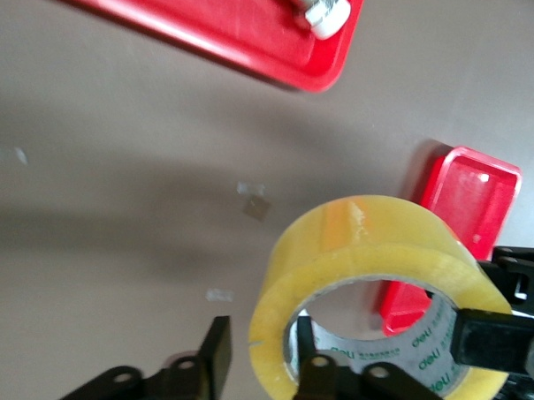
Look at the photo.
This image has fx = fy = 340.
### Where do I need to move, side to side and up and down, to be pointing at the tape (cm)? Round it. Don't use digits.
right: four centimetres; up: five centimetres

